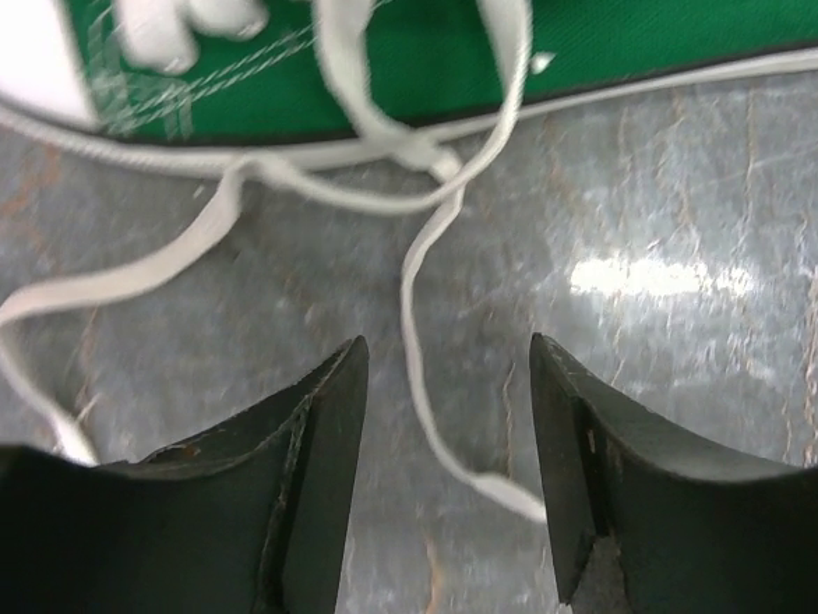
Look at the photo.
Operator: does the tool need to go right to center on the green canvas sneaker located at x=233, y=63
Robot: no
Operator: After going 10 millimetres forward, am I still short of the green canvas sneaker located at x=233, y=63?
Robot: yes
